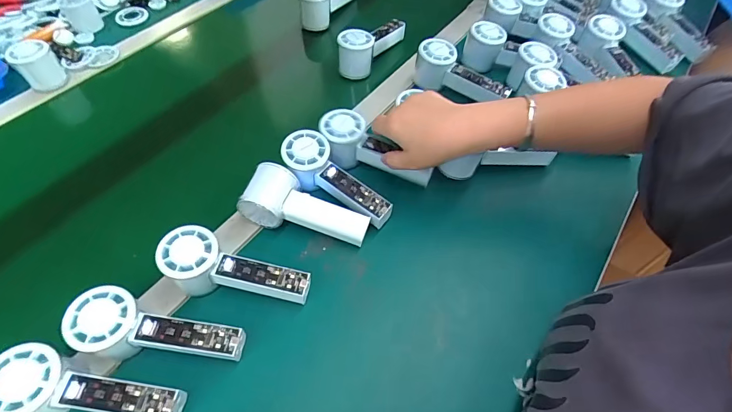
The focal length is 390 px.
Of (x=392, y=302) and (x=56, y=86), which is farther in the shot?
(x=56, y=86)

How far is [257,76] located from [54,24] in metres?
0.35

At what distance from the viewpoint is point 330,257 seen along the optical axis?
1.492ft

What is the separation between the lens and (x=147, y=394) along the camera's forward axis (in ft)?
1.10

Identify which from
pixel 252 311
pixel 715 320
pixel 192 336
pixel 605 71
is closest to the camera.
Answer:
pixel 715 320

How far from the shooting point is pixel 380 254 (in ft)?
1.55

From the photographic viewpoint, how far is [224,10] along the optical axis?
82.6 centimetres

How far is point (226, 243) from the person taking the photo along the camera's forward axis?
1.530ft

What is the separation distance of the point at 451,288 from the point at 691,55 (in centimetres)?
59.8

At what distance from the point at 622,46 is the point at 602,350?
58.1cm

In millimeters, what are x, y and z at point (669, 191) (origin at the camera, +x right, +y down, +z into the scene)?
(256, -12, 330)

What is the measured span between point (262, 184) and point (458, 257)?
0.26 m

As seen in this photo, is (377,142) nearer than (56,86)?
Yes

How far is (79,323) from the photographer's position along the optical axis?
0.34 meters

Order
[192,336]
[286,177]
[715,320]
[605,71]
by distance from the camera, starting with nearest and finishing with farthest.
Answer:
1. [715,320]
2. [192,336]
3. [286,177]
4. [605,71]

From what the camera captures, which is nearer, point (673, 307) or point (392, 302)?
point (673, 307)

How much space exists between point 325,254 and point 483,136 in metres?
0.22

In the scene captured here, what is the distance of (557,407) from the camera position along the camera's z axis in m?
0.26

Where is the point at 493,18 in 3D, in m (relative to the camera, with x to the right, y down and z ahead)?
(0.210, -0.309, 0.646)

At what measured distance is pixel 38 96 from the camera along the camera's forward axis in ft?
2.00

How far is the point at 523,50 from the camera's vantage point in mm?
590

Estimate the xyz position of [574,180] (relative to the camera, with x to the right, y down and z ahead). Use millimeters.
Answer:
(282, -34, 528)

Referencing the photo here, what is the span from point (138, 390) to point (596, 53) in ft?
2.49
